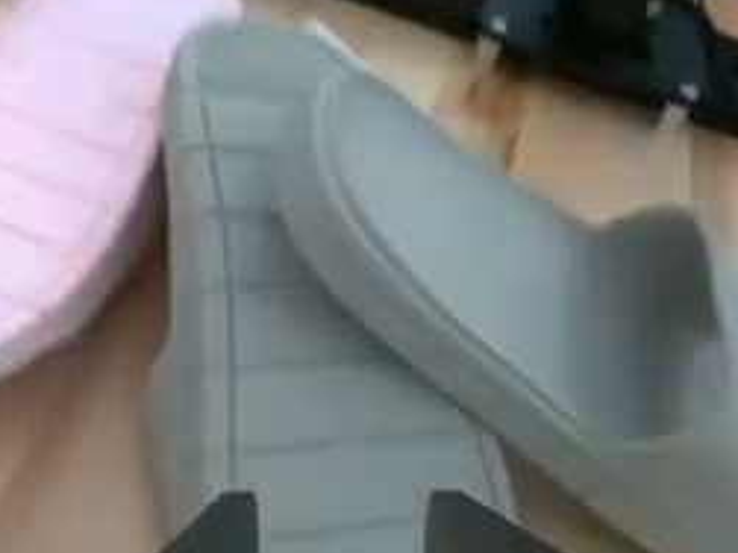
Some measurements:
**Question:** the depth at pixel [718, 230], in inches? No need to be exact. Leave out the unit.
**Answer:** 20

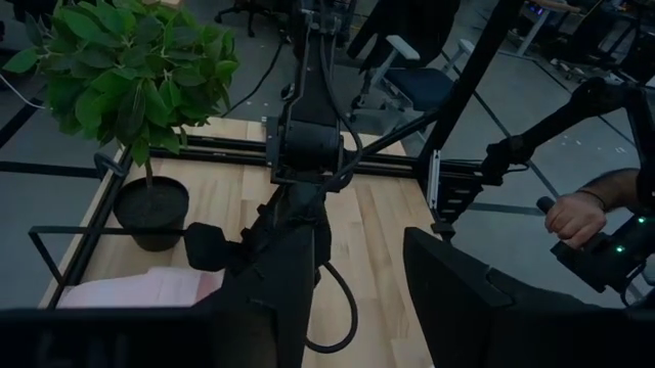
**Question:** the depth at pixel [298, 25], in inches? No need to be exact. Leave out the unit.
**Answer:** 18

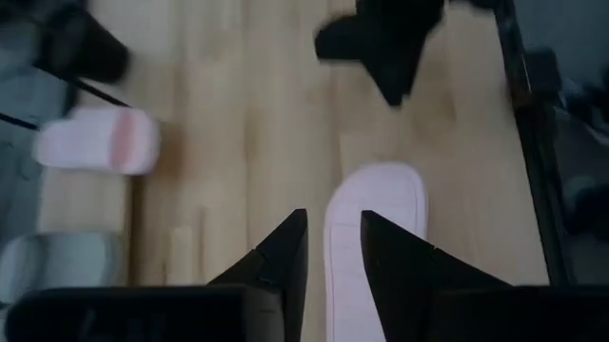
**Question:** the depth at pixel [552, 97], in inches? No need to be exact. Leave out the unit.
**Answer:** 12

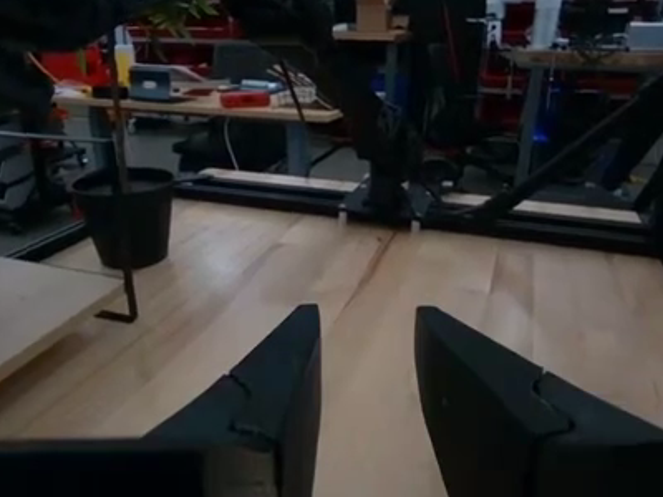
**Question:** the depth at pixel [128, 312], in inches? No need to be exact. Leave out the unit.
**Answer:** 21

